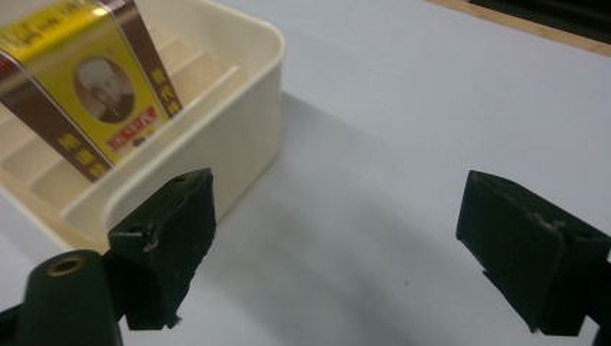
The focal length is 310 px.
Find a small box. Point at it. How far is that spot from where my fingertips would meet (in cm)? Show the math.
Where the fingertips would meet: pixel (329, 191), depth ≈ 11.2 cm
Small box: pixel (88, 90), depth ≈ 12.4 cm
Ahead = object depth - fingertip depth = 12.4 - 11.2 = 1.2 cm
Right of the fingertips ≈ -9.5 cm
Down from the fingertips ≈ -3.9 cm
Total distance = √(ahead² + right² + down²) = √(1.2² + (-9.5)² + (-3.9)²) = 10.3 cm
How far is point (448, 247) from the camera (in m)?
0.194
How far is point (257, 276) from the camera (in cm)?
18.7
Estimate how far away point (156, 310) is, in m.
0.066
